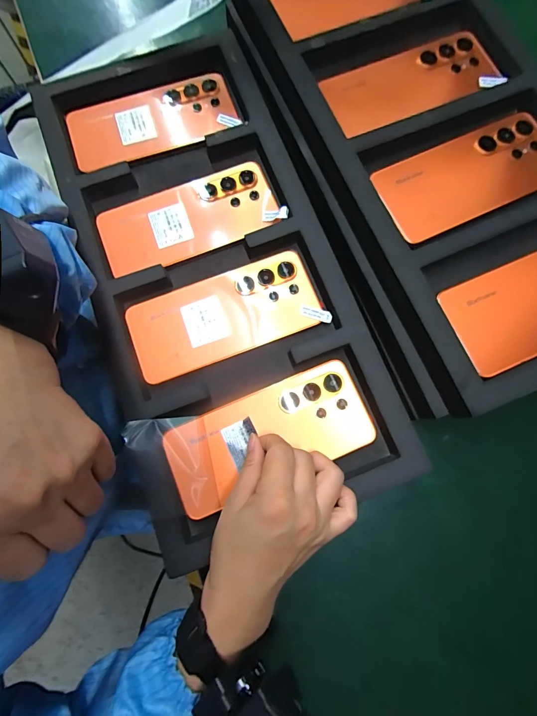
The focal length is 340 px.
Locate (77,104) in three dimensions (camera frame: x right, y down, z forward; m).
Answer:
(-0.198, -0.264, 0.351)

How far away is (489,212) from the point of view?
0.962ft

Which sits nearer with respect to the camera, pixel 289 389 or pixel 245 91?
pixel 289 389

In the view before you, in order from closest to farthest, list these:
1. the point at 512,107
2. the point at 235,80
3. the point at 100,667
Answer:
1. the point at 100,667
2. the point at 512,107
3. the point at 235,80

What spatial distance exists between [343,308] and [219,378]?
12.6 cm

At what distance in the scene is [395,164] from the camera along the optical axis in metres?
0.300

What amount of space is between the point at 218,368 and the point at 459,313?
0.206 meters

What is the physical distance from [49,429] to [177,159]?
0.300 m

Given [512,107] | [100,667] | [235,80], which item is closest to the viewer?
[100,667]

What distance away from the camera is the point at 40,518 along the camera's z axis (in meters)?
0.169

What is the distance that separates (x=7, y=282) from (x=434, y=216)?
1.031ft

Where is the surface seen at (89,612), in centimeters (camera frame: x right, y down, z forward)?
(-49.8, 70.7, 93.7)

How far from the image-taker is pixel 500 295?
277 millimetres

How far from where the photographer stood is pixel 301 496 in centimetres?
23.0

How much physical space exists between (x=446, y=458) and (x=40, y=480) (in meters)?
0.336

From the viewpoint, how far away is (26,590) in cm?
18.7

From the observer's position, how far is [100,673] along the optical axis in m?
0.258

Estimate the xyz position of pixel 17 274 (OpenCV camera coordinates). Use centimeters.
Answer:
(-11.8, -4.0, 15.9)

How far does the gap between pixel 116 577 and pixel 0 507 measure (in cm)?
103.0

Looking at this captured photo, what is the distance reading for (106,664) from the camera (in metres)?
0.262

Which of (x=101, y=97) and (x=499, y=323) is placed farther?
(x=101, y=97)

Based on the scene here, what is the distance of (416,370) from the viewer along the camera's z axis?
0.940 ft

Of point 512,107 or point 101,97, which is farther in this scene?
point 101,97
